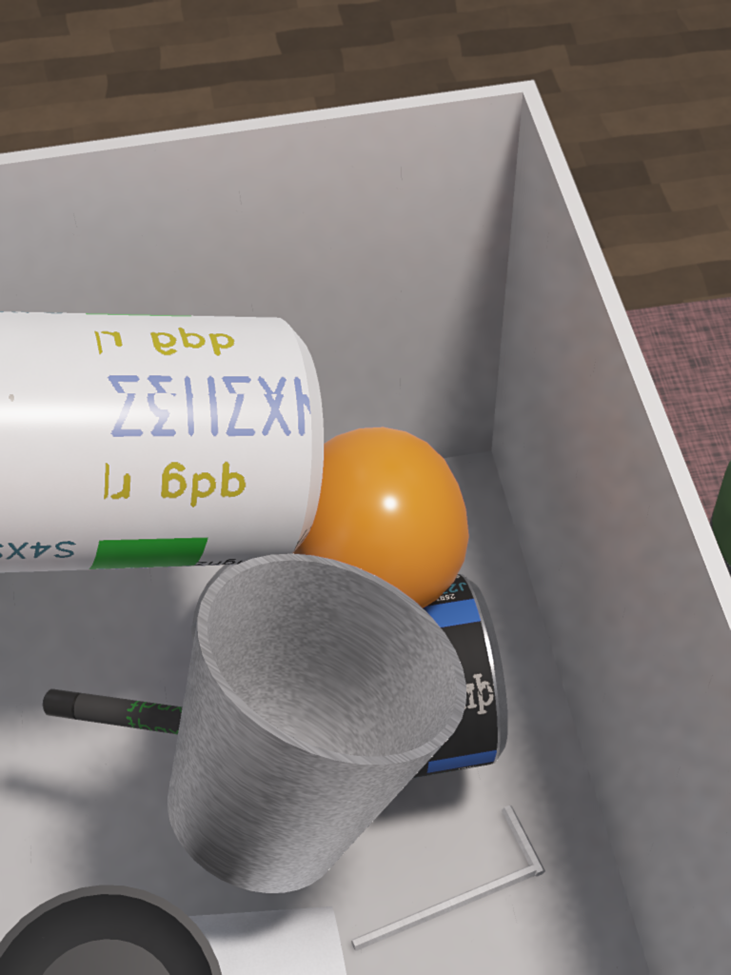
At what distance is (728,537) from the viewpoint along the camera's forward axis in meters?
0.551

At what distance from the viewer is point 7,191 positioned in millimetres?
548

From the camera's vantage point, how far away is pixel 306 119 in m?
0.549

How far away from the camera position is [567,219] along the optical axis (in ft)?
1.716

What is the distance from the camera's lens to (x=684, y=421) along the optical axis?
0.745 m

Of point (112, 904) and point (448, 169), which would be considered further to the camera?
point (448, 169)

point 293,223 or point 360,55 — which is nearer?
point 293,223

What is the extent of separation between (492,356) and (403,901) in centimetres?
23.8

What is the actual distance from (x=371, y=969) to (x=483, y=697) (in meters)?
0.122

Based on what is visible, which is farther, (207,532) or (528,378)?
(528,378)

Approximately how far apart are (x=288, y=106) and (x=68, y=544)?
170.1 centimetres

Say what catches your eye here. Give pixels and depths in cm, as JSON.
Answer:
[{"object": "cup", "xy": [322, 690], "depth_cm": 50.7}]

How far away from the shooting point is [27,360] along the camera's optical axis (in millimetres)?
467

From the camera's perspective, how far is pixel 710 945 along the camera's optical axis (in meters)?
0.493

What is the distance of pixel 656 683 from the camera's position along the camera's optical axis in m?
0.507

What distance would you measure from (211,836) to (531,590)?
0.259m

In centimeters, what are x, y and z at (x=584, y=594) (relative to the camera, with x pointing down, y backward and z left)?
(4.2, -58.8, -8.5)

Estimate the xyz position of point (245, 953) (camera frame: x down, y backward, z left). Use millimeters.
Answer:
(158, -513, 41)
